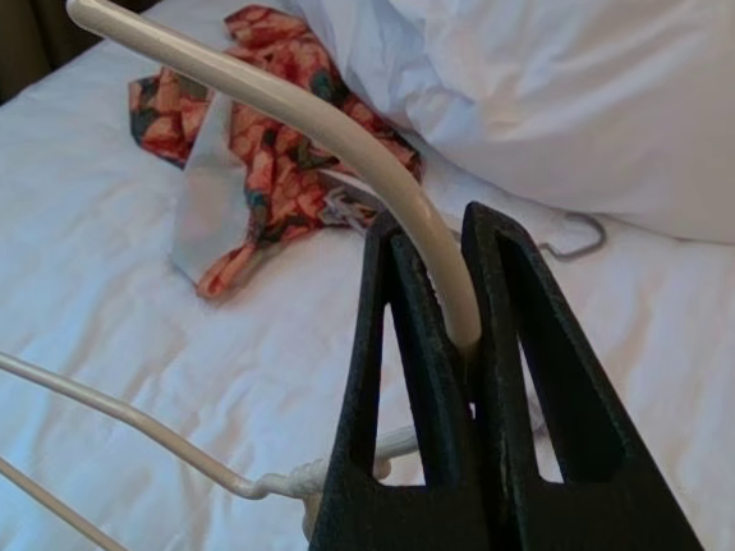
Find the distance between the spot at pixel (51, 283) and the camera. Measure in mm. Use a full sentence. The spot at pixel (51, 283) has a depth from the camera of 830 millimetres.
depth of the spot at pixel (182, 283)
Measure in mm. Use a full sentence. Along the camera's viewing axis, the spot at pixel (182, 283) is 829 millimetres out.
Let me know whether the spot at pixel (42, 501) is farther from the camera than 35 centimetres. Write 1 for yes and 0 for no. 1
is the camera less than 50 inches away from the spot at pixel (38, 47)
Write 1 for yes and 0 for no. 0
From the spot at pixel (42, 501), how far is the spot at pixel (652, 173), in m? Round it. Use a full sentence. A straight line from the spot at pixel (42, 501) to the spot at pixel (652, 173) would be 0.63 metres long.
